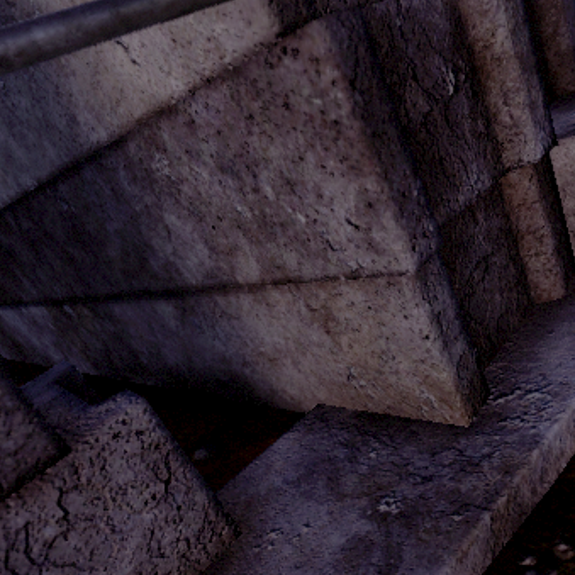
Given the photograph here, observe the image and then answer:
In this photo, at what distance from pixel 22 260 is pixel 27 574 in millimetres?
1758

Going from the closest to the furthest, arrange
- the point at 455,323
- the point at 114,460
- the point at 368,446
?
the point at 114,460 < the point at 455,323 < the point at 368,446

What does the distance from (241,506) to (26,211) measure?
136 centimetres

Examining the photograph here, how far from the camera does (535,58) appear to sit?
112 cm

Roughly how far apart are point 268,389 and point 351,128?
2.80ft

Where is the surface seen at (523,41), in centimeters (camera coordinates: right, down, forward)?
(47, -48, 109)

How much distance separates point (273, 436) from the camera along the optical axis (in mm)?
1378

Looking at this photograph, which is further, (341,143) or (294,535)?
(294,535)

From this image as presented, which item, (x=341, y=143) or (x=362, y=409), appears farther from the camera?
(x=362, y=409)

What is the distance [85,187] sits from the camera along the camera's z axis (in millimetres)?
1571

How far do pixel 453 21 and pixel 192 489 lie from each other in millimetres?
985

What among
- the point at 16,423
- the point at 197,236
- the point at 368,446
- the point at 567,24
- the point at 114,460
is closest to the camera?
the point at 16,423

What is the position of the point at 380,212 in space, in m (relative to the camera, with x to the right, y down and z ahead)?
(0.15, -0.11, 0.85)

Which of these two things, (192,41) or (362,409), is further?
(362,409)

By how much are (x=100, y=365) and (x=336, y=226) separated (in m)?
1.82

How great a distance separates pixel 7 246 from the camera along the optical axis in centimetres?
242

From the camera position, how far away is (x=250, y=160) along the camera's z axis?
1018 mm

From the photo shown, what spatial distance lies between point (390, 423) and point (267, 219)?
49cm

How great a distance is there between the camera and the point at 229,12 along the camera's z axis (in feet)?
2.89

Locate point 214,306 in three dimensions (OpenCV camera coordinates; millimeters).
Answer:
(-175, 57, 1431)

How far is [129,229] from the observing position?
5.02 ft

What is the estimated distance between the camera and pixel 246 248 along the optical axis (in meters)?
1.18

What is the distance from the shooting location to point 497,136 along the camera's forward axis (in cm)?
114
